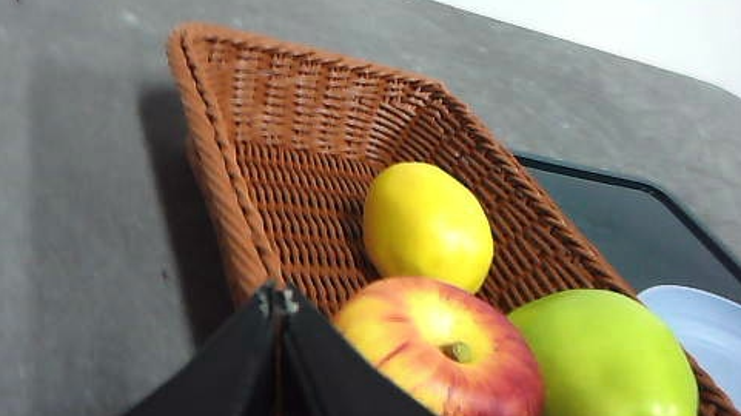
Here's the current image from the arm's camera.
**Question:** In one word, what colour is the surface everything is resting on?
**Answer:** Gray

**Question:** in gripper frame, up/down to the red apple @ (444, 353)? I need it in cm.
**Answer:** 6.3 down

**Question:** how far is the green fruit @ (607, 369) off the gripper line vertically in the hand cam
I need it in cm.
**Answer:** 7.7 down

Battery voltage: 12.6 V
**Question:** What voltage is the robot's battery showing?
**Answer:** The battery is showing 12.6 V.

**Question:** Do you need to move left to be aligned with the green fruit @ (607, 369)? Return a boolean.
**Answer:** False

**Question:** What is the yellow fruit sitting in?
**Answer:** In the brown woven basket

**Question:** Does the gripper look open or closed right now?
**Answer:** The gripper looks closed, with its fingertips together.

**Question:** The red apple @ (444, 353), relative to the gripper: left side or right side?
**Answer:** right

